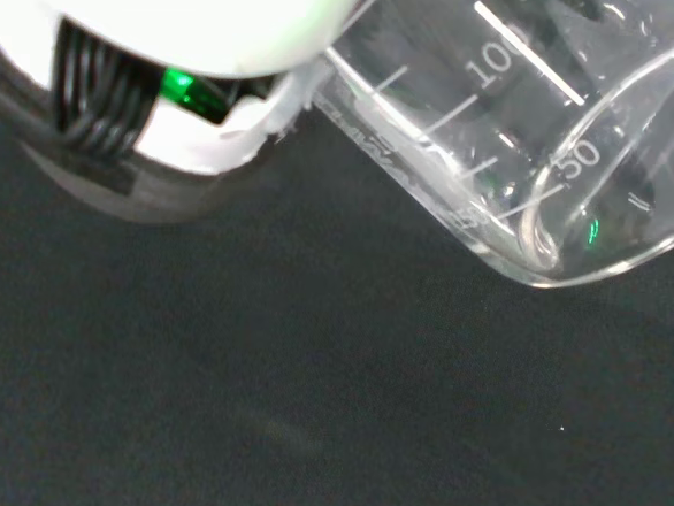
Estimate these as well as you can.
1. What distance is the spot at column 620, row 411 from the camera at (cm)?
23.2 cm
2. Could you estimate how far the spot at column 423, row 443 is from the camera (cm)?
22.6 cm
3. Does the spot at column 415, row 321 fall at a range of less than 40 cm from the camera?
Yep
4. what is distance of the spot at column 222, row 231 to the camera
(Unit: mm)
237 mm
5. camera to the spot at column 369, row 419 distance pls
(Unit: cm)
22.6 cm
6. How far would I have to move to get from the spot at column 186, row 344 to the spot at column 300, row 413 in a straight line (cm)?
4.3 cm
